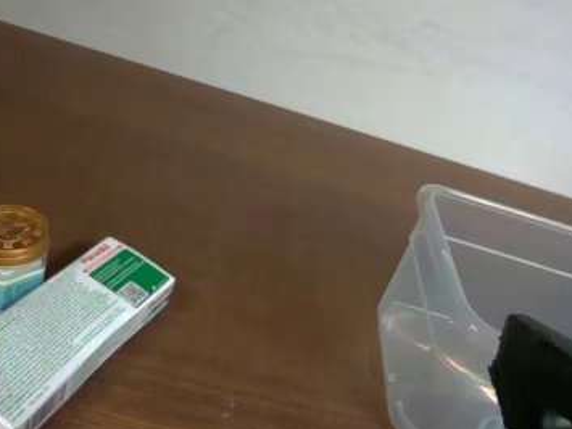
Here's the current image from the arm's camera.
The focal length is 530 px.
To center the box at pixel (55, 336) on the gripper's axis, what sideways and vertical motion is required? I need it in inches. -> To center the box at pixel (55, 336) on the tool axis, the gripper moves 3.6 inches left and 4.4 inches down.
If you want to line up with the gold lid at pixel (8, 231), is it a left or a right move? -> Confirmed: left.
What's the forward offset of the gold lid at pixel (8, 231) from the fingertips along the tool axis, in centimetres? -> The gold lid at pixel (8, 231): 15.3 centimetres.
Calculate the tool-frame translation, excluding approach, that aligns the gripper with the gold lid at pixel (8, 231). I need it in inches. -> Move the gripper 4.8 inches left and 3.0 inches down.
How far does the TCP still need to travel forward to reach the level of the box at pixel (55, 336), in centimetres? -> About 11.5 centimetres, forward only.
